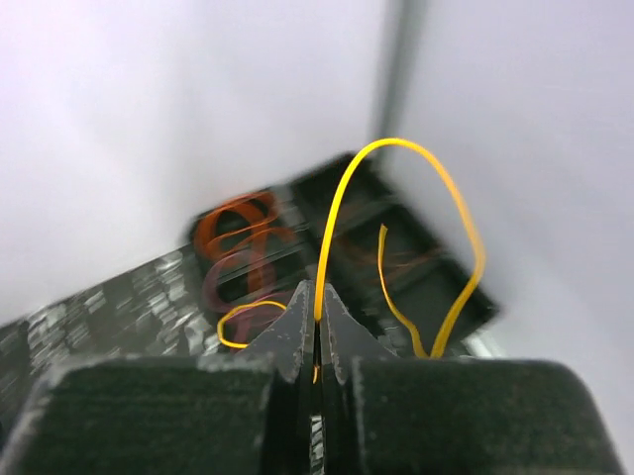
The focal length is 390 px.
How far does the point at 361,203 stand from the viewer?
72.5 cm

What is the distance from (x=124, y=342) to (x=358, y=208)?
1.493 feet

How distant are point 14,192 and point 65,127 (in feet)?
0.362

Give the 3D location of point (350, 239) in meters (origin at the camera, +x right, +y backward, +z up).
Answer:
(0.048, -0.634, 0.003)

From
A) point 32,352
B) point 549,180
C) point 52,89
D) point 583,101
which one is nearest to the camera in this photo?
point 583,101

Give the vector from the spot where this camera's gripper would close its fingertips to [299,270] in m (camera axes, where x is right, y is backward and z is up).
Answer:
(-0.031, -0.460, -0.026)

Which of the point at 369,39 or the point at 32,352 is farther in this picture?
the point at 32,352

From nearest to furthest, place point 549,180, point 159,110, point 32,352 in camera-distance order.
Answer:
1. point 549,180
2. point 159,110
3. point 32,352

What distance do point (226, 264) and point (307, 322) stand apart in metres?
0.529

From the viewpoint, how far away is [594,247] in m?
0.394

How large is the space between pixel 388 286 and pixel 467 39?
33.1cm

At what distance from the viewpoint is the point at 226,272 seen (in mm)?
585

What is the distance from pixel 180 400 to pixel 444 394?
22mm

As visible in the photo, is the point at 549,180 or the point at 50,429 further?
the point at 549,180

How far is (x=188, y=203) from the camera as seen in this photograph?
60.7 centimetres

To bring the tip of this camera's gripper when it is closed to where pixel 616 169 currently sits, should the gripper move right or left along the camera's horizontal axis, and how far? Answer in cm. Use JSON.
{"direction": "right", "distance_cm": 26.3}

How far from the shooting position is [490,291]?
0.600 metres

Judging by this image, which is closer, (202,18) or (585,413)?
(585,413)

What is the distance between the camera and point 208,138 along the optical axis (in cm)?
52.0

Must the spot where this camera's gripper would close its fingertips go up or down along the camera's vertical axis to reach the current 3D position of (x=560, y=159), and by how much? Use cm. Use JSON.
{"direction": "up", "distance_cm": 10.2}

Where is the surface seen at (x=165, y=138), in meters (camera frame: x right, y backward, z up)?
(-0.195, -0.485, 0.130)

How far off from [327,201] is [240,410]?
0.693 meters

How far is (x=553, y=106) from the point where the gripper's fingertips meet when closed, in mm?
348

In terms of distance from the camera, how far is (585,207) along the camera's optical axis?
383 mm

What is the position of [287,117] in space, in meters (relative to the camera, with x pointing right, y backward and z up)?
(-0.048, -0.559, 0.180)

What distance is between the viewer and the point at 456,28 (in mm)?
434

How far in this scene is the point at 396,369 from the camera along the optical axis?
0.034m
